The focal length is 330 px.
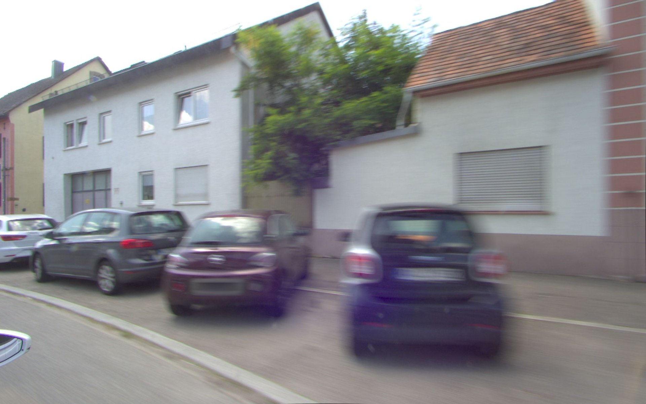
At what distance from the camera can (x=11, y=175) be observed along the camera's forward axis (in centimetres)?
2139

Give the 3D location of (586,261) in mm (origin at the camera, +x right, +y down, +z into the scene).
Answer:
(5316, 1022, 6665)

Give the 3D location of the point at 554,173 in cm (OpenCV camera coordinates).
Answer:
(488, -71, 697)

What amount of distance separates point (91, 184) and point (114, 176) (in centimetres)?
283

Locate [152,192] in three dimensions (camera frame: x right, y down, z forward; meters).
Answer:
(-7.46, -0.68, 14.38)

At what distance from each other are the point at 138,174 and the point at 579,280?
1557 centimetres

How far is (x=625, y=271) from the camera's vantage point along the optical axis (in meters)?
6.36

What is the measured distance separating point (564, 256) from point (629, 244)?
3.51 ft

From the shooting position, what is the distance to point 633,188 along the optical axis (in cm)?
628

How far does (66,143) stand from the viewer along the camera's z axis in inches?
694

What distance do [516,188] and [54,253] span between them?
10014 mm

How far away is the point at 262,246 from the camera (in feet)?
14.7

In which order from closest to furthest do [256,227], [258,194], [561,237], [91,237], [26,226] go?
[256,227] < [91,237] < [561,237] < [26,226] < [258,194]

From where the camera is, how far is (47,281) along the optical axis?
7.15m

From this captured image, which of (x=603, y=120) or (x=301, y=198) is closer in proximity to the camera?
(x=603, y=120)

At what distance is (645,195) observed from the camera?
6.24 metres

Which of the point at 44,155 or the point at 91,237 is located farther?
the point at 44,155

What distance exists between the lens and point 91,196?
16.9 meters

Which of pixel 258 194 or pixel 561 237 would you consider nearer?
pixel 561 237

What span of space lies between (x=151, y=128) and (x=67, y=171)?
7.17 meters

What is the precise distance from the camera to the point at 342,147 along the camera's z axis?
947 cm

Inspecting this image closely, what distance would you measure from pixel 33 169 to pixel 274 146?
22.7 metres

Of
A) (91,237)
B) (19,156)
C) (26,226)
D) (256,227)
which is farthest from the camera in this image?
(19,156)
